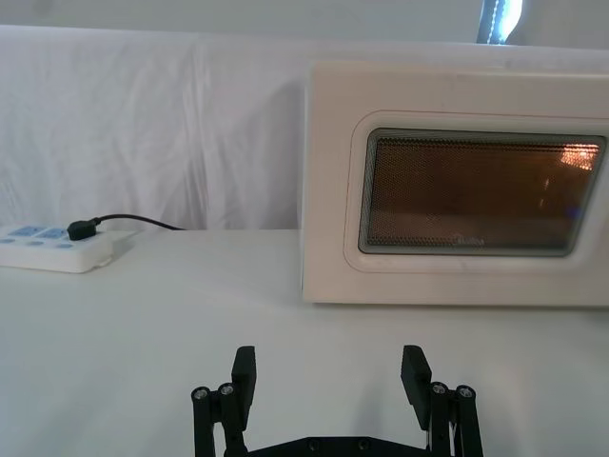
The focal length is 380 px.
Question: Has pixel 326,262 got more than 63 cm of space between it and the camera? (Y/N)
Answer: N.

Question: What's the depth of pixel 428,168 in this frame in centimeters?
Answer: 35.2 cm.

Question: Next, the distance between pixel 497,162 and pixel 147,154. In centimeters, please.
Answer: 52.9 cm.

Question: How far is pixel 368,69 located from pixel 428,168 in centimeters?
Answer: 10.6 cm.

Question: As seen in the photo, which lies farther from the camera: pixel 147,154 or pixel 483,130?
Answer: Pixel 147,154.

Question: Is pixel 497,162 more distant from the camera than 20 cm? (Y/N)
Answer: Y.

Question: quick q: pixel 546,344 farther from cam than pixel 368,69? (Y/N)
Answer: Y.

